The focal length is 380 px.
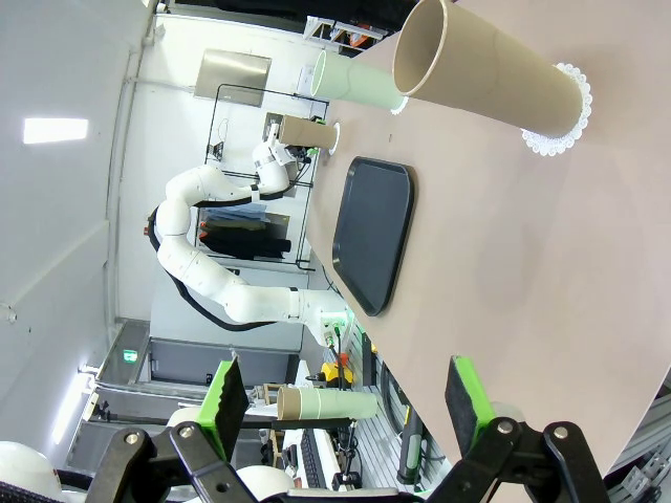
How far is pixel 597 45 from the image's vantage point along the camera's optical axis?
0.243 metres

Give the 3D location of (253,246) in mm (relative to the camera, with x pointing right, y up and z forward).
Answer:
(-978, 182, 4396)

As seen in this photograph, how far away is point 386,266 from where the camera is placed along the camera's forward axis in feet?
2.084

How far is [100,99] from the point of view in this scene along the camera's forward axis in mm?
2810

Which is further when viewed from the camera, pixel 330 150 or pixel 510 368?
pixel 330 150

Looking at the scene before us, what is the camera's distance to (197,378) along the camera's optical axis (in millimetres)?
4823

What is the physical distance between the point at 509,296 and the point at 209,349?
4883 mm

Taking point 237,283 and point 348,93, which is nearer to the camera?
point 348,93

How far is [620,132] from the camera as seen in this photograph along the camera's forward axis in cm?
23.1

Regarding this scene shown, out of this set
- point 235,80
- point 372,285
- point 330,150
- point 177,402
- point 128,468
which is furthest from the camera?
point 235,80

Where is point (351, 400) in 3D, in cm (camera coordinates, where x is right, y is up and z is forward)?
(3.9, -34.9, 91.0)

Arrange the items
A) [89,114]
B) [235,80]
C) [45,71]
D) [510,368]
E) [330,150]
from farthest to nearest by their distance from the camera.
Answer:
[235,80] > [89,114] > [45,71] > [330,150] > [510,368]

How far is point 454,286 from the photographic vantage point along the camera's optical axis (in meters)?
0.450

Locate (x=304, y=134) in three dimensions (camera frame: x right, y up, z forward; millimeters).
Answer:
(-91, 368, 1049)

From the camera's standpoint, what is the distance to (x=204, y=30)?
355.3 centimetres

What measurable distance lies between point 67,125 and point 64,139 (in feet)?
0.399

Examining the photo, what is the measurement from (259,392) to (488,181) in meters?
3.701

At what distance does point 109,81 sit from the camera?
113.47 inches

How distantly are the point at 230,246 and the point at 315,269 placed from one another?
1.051m

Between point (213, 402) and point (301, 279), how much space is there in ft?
15.079

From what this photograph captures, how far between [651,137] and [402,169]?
413mm

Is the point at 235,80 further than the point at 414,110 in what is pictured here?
Yes

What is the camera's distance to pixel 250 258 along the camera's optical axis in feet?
14.548
